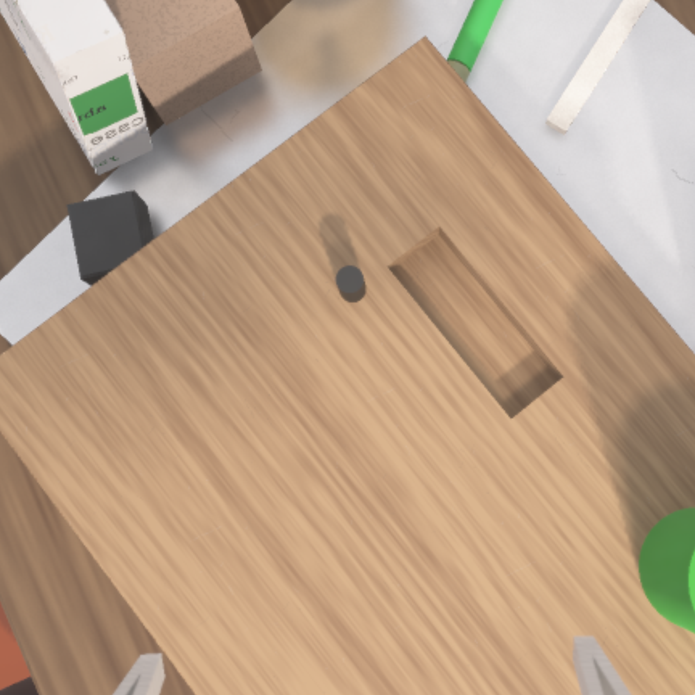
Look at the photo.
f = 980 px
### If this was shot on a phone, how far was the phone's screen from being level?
10 deg

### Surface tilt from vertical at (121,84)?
0 deg

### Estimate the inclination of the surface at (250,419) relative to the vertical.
90 deg

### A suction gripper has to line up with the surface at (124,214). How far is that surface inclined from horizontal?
0 deg

